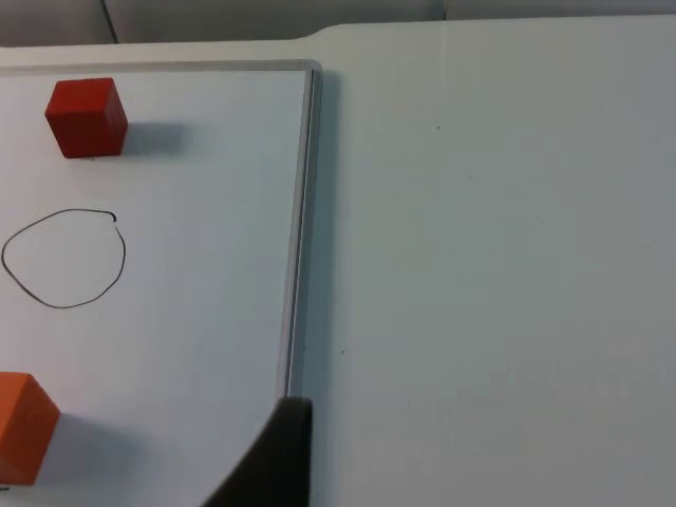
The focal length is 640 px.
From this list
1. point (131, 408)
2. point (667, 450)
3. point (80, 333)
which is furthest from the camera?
point (80, 333)

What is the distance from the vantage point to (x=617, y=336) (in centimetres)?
43.8

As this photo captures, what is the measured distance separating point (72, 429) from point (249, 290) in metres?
0.15

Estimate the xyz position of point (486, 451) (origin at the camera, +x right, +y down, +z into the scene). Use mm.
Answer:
(90, 109, 390)

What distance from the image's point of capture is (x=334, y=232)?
51.5cm

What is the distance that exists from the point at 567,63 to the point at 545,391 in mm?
381

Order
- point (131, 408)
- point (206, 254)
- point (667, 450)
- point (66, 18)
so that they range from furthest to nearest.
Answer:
point (66, 18)
point (206, 254)
point (131, 408)
point (667, 450)

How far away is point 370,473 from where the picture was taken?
0.39m

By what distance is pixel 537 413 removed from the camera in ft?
1.33

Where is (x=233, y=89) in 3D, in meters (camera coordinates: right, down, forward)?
(-0.102, -0.181, 0.640)

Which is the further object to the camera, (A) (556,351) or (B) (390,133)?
(B) (390,133)

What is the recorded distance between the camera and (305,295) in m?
0.47

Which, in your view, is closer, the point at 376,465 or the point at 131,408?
the point at 376,465

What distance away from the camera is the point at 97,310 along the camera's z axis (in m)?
0.47

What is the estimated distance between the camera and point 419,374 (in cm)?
42.7

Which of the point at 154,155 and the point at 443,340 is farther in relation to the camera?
the point at 154,155

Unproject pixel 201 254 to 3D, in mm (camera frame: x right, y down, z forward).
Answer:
(-105, -14, 498)

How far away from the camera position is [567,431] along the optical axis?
396mm

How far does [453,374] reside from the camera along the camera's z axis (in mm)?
426

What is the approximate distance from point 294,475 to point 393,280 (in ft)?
1.30

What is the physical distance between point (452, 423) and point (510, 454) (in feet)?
0.13

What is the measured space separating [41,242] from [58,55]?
28.8cm

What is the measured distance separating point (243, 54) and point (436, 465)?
0.49 metres
